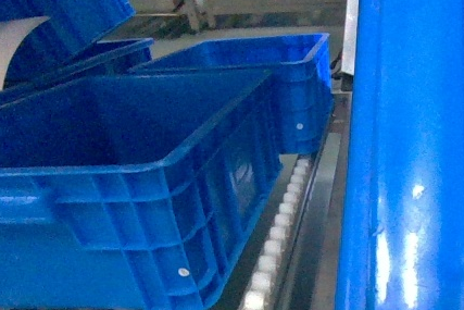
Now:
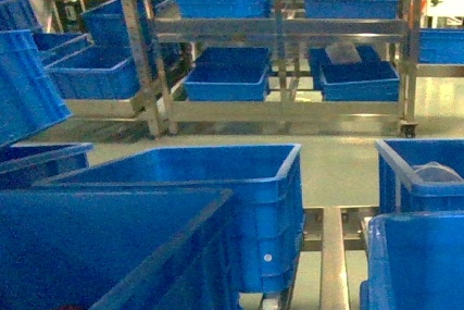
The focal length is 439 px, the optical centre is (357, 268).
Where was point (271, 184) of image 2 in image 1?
[300, 65]
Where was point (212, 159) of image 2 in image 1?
[252, 49]
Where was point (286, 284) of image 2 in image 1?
[314, 148]
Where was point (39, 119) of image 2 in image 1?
[113, 17]
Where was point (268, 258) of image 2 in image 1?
[300, 126]
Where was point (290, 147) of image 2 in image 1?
[319, 36]
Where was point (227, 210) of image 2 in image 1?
[268, 84]
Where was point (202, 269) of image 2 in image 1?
[253, 123]
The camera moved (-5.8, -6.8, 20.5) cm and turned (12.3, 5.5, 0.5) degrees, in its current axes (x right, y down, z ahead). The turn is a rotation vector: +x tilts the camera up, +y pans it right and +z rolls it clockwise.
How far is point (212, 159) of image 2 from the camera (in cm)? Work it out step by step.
Match in image 1: (252, 49)
Lens distortion: small
With the camera's turn undone = (252, 49) rotated by (-12.3, -5.5, -0.5) degrees = (215, 154)
Shift in y = 154 - 159 = -5 px, too small to triangulate
Estimated depth ≈ 92.7 cm
